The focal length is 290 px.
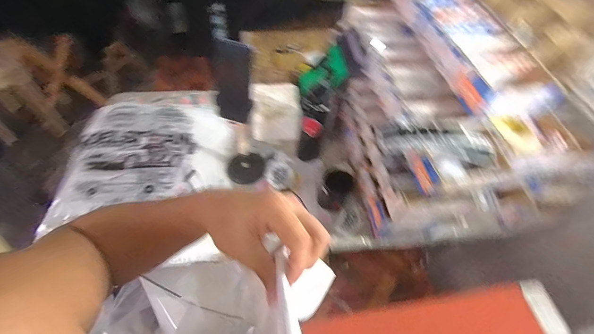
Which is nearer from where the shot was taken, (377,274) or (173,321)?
(173,321)

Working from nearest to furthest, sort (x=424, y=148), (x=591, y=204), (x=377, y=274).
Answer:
(x=424, y=148) < (x=591, y=204) < (x=377, y=274)

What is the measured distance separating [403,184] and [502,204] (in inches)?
12.56

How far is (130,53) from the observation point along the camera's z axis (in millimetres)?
2136

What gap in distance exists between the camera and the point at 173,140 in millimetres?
904

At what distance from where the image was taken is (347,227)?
789 mm

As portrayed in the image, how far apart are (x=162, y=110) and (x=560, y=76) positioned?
1.169 meters

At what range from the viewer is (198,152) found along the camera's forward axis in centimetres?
87.3

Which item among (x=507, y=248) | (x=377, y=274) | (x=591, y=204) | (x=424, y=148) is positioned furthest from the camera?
(x=377, y=274)

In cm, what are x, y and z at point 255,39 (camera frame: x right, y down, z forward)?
(-18.4, -56.8, 131.1)

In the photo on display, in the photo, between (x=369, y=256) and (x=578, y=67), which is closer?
(x=578, y=67)

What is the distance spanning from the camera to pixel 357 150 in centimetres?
77.5

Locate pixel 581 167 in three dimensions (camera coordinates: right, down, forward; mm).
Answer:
(709, 1, 733)

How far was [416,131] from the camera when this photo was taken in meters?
0.563

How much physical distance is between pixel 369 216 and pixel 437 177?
0.886ft

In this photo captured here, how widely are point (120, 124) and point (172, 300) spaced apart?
556 millimetres

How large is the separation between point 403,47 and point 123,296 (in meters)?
1.086

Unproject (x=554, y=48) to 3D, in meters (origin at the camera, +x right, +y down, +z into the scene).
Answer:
(0.599, -0.276, 0.686)

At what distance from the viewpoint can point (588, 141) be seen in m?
0.718

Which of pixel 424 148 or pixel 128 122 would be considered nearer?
pixel 424 148

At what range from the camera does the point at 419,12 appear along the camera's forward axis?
2.404ft

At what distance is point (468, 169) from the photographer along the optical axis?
55.6 cm

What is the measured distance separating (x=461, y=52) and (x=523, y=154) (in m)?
0.253
